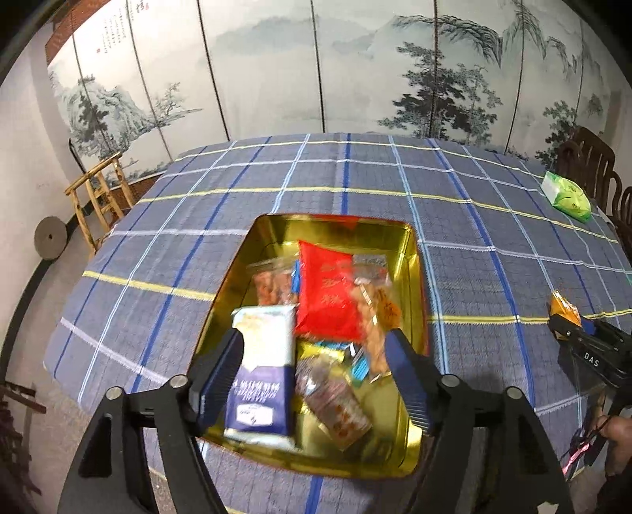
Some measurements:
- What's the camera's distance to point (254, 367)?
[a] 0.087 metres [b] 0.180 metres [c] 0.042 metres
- b
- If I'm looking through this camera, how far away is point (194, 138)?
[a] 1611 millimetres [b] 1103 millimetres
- b
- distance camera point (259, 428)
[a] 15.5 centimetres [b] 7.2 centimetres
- a
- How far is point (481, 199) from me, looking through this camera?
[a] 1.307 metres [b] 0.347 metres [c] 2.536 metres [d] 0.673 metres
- b
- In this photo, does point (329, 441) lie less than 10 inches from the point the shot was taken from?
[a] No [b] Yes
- b
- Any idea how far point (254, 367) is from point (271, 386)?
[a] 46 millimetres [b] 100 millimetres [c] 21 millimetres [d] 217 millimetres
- c
